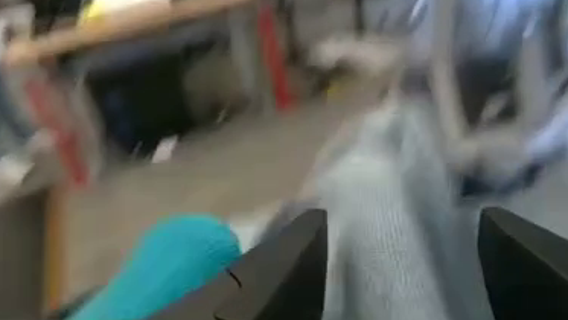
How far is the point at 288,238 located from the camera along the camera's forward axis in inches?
3.50

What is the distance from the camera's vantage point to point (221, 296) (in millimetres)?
69

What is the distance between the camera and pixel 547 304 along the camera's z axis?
6.9 cm

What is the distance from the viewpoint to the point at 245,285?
7.1 centimetres

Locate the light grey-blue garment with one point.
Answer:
[389, 250]

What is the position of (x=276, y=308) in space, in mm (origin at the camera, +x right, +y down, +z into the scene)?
(-1, 19, 64)

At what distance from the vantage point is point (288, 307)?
0.065m

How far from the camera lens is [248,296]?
68 mm

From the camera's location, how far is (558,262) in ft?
0.230

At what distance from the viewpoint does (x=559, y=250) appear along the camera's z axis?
2.94 inches

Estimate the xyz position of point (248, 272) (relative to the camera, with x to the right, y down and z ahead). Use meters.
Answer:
(-0.005, 0.017, 0.076)
